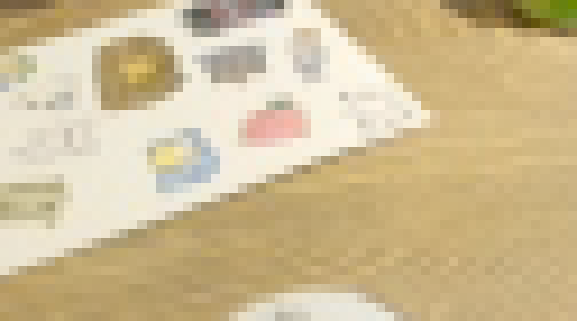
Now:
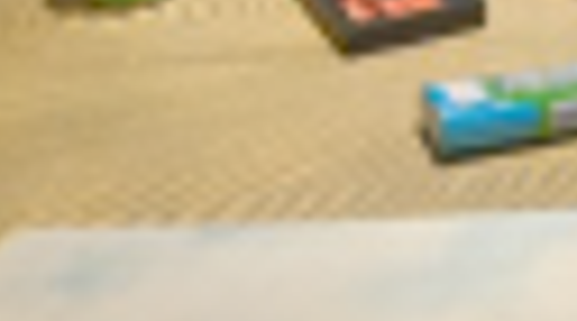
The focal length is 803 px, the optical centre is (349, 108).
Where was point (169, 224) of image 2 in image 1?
out of view
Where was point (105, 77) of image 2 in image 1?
out of view
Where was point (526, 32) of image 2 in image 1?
out of view
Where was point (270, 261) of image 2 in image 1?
out of view
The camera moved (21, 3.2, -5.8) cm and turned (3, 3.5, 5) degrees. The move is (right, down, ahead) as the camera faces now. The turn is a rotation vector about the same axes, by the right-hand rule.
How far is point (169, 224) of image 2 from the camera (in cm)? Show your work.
Match in image 1: out of view, so can't triangulate
Depth ≈ 29.4 cm
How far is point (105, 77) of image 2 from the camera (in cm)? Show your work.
Match in image 1: out of view, so can't triangulate
Depth ≈ 39.0 cm
